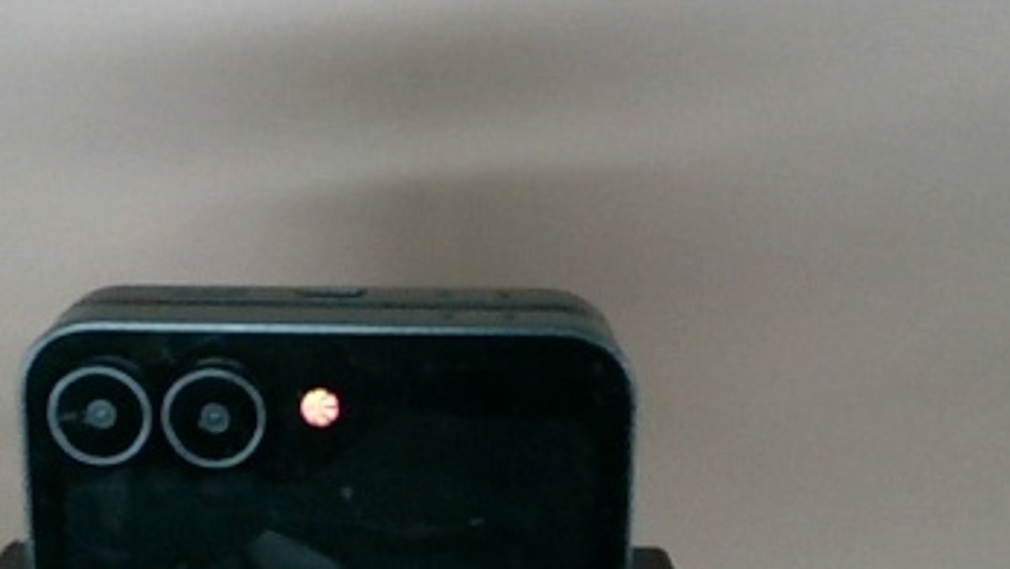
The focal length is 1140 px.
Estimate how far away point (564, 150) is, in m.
0.297
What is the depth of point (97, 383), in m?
0.134
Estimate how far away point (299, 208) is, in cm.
29.8
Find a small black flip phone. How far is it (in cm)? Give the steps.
Location: (334, 512)
Opposite edges: (36, 567), (629, 567)
Size in pixels = 629 - 36 = 593 px
Actual size ≈ 7.3 cm
Depth = focal length × actual size / size in pixels = 1140 × 7.3 / 593 = 14.0 cm
